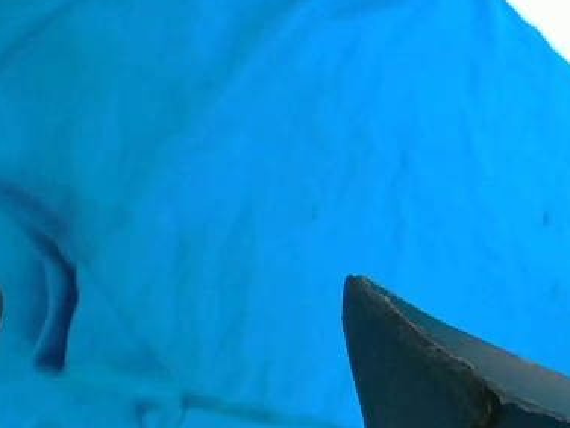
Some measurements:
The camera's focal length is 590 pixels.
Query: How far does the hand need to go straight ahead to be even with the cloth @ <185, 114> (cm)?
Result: 12.3
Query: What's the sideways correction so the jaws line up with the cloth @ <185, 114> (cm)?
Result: 0.2 to the right
